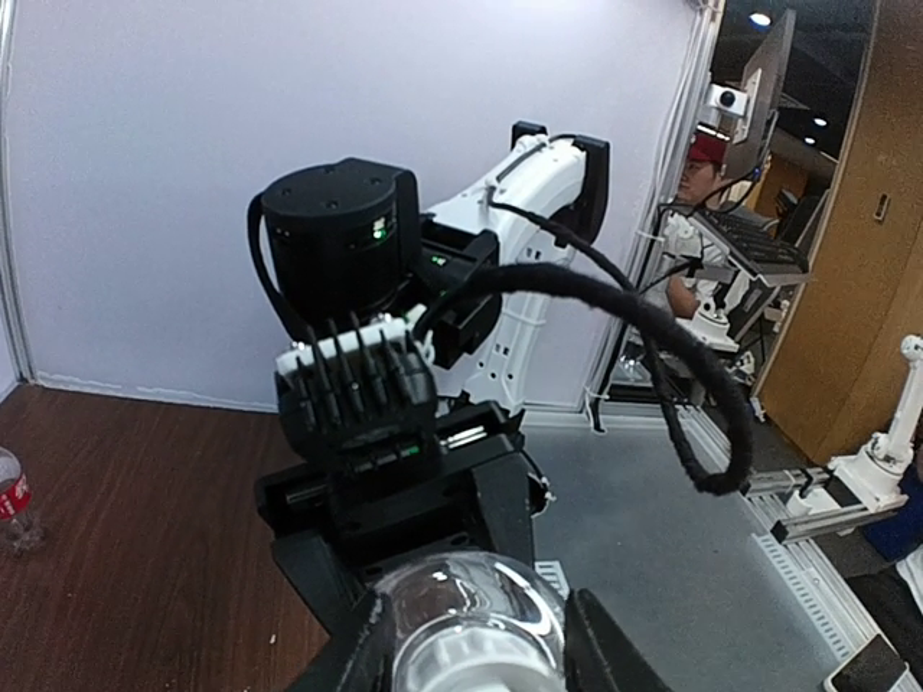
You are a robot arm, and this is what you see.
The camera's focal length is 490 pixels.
Operator: how much do we shift the wrist sideways to center the fingers on the white cap
Robot: 0.3 cm to the left
